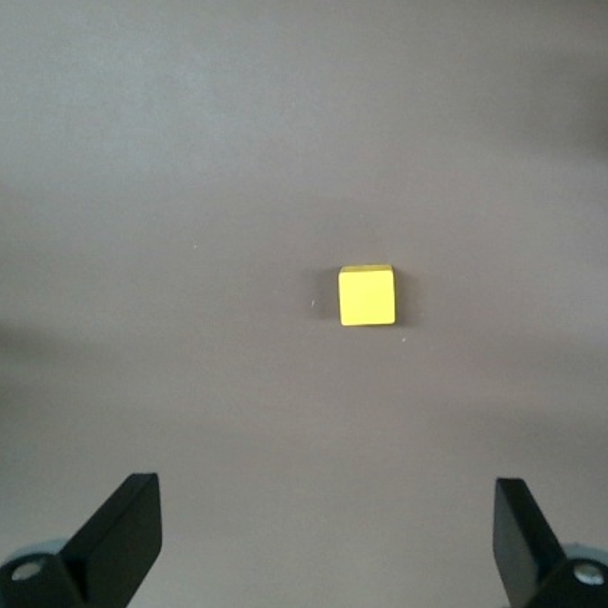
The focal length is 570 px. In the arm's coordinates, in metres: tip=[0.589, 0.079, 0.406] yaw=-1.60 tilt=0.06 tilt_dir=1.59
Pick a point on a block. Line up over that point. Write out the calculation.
Block: at (367, 296)
Where the gripper would land: (378, 303)
Gap right in the picture ≈ -0.010 m
Gap up in the picture ≈ 0.006 m
Picture right, in the arm's axes = (cos(yaw), sin(yaw)) = (cos(-1.60), sin(-1.60)) = (-0.029, -1.000)
Picture up, in the arm's axes = (-sin(yaw), cos(yaw)) = (1.000, -0.029)
Move = gap right × picture right + gap up × picture up = -0.010 × (-0.029, -1.000) + 0.006 × (1.000, -0.029) = (0.006, 0.010) m
New position = tip + move = (0.589, 0.079) + (0.006, 0.010) = (0.595, 0.089) m
Distance to move = √(0.006² + 0.010²) = 0.012 m
Already lined up (within 0.02 m)? 0.012 < 0.02, so yes
